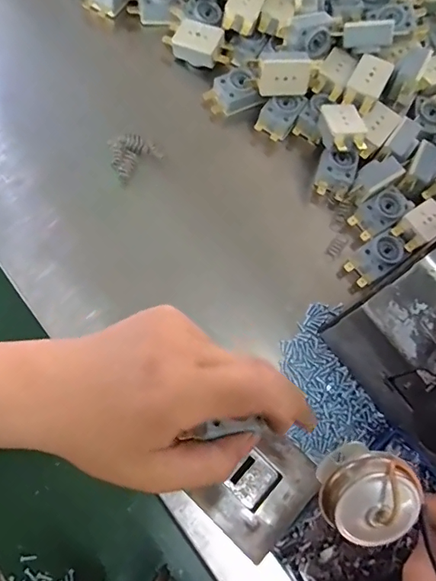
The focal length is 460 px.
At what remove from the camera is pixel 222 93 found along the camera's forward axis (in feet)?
1.239

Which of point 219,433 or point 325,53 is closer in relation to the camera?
point 219,433

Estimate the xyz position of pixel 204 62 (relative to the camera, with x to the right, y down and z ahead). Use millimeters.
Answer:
(-11, -191, 385)

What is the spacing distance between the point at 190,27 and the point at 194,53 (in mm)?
21

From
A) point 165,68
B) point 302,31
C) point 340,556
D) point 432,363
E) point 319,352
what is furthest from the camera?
point 165,68

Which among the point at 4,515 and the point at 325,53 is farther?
the point at 325,53

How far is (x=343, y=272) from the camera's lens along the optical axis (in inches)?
13.99

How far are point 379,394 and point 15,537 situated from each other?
0.250 metres

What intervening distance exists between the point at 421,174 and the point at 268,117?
0.420 ft

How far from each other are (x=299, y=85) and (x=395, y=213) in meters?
0.126

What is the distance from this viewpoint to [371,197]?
14.01 inches

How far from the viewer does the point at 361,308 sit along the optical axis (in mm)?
258

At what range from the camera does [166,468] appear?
0.721ft

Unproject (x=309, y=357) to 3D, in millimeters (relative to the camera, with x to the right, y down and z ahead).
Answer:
(64, 47, 322)

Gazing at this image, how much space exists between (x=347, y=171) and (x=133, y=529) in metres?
0.298

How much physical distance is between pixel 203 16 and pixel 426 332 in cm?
31.7

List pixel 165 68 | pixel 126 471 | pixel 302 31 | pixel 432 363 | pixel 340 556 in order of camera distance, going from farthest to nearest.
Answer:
pixel 165 68 → pixel 302 31 → pixel 340 556 → pixel 432 363 → pixel 126 471

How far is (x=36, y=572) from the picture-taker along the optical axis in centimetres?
28.3

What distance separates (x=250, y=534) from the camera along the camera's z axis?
0.855ft

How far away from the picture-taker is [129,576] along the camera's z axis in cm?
28.7

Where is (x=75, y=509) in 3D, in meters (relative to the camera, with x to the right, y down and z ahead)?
(-0.092, 0.141, 0.297)

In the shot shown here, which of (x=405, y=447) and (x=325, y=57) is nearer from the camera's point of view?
(x=405, y=447)

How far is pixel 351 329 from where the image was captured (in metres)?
0.281
